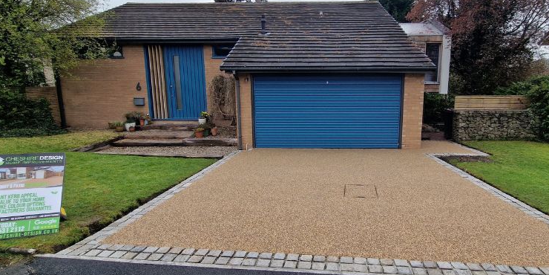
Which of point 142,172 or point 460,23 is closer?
point 142,172

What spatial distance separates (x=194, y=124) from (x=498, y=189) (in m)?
9.59

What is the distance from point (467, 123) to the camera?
1038 centimetres

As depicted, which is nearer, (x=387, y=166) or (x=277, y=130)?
(x=387, y=166)

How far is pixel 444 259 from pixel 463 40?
39.4 feet

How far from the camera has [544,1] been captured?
34.7 feet

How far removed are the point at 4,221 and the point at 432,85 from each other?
1496 centimetres

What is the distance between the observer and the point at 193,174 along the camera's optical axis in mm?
6541

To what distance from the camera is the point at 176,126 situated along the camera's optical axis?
11227 millimetres

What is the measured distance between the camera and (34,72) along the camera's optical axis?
11.2m

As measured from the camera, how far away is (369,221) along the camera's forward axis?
3987mm

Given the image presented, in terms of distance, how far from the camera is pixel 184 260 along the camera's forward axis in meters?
3.14

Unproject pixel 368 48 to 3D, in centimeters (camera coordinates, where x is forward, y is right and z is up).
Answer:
(939, 305, 287)

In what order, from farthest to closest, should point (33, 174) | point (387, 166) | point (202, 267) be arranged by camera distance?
point (387, 166)
point (33, 174)
point (202, 267)

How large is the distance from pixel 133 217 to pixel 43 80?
11.3 metres

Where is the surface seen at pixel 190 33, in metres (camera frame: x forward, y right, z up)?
(11.47, -3.28, 4.07)

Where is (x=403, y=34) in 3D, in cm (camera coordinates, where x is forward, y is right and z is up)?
(1003, 447, 357)

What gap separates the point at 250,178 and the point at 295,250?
2.96 meters

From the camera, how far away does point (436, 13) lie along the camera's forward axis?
42.5ft

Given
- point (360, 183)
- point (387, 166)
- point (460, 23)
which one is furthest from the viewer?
point (460, 23)

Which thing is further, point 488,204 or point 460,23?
point 460,23

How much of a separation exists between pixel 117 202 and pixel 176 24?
31.0 feet

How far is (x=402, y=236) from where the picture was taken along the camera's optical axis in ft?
11.7
